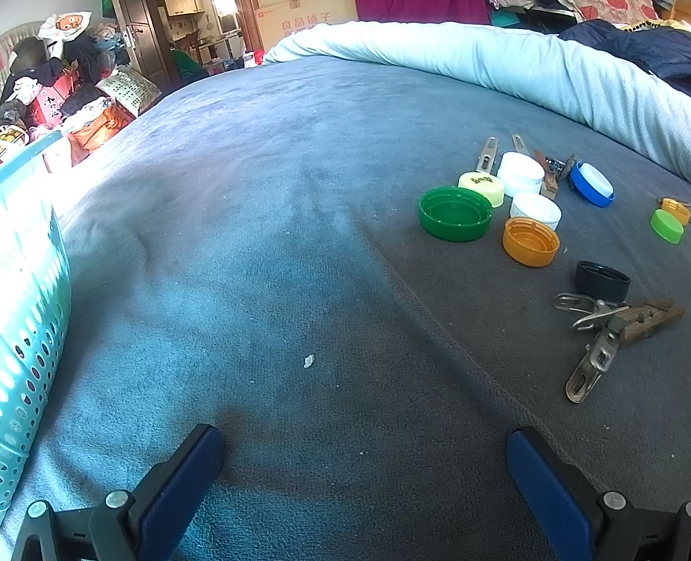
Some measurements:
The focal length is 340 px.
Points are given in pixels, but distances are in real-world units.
Q1. Distance from point [465, 430] to point [365, 239]?
A1. 12.4 centimetres

Q2. the depth at point [173, 82]?
A2. 213.1 centimetres

Q3. Need depth of point [365, 239] from the camera.
A3. 20.1 centimetres

